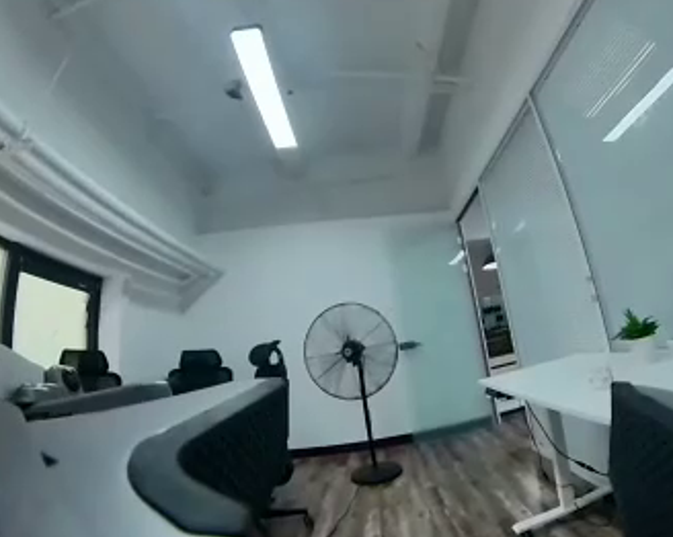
Can you tell if point column 544, row 335 is closer to the camera than point column 171, row 302? Return a boolean. true
Estimate how far from the lens the standing fan is. Use metres. Just the number. 2.55
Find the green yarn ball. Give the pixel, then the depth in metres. not in view
How much distance separates the camera from point column 175, row 277? Use metres. Just the number. 3.43
